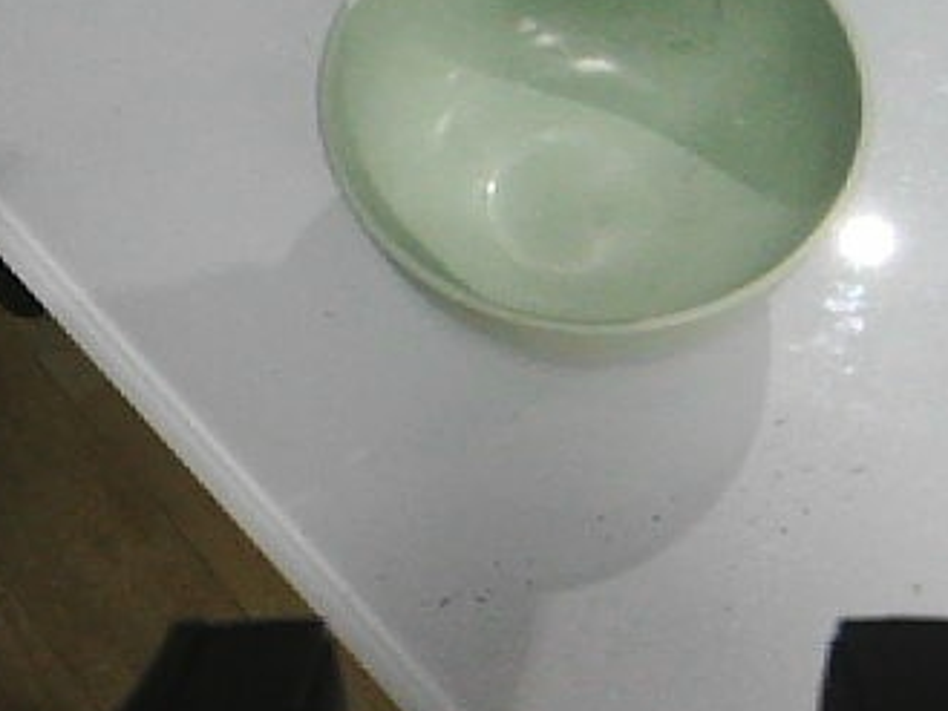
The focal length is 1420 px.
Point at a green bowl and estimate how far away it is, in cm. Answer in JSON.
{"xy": [595, 90], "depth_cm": 38.9}
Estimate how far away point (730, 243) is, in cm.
36.5
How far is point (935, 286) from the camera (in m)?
0.389
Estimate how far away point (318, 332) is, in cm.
37.7
